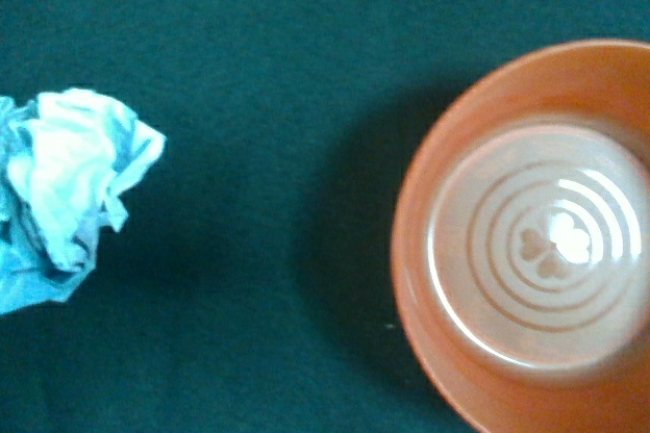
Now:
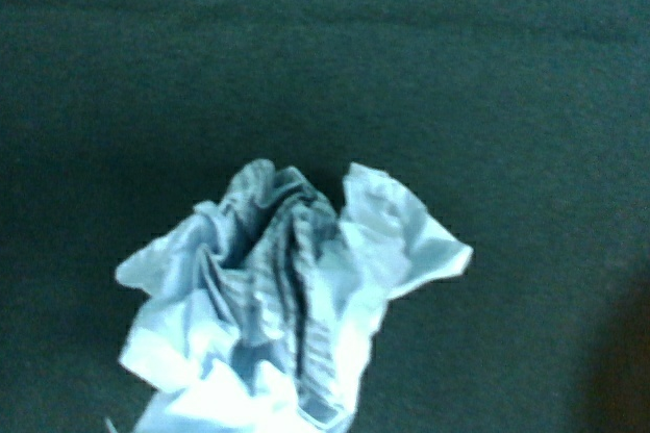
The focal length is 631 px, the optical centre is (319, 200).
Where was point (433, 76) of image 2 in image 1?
[148, 15]
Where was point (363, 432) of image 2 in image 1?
[136, 304]
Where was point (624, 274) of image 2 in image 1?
[319, 148]
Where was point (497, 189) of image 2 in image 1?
[212, 98]
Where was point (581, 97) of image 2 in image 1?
[265, 15]
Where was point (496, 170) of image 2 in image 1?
[209, 82]
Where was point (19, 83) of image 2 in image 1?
out of view
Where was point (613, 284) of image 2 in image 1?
[312, 158]
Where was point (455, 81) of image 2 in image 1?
[166, 17]
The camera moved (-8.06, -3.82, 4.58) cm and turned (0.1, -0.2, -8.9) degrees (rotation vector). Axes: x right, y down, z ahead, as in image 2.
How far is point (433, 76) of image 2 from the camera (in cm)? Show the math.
Same point in image 1: (148, 15)
Lens distortion: small
Without the rotation = (148, 15) rotated by (-0.1, 0.2, 8.9) degrees = (181, -8)
Disparity in x = 181 - 433 = -252 px
Pixels from centre = 181 - 319 = -138 px
Depth = (focal length * move right - pixels from centre * move ahead) / disparity = (631 * (-8.06) - (-138) * 4.58) / (-252) = (-5085.86 - (-632.04)) / (-252) = -4453.82 / (-252) = 17.7 cm
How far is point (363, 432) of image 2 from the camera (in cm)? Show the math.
Same point in image 1: (136, 304)
Lens distortion: small
Without the rotation = (136, 304) rotated by (-0.1, 0.2, 8.9) degrees = (124, 276)
Disparity in x = 124 - 363 = -239 px
Pixels from centre = 124 - 319 = -195 px
Depth = (focal length * move right - pixels from centre * move ahead) / disparity = (631 * (-8.06) - (-195) * 4.58) / (-239) = (-5085.86 - (-893.1)) / (-239) = -4192.76 / (-239) = 17.5 cm
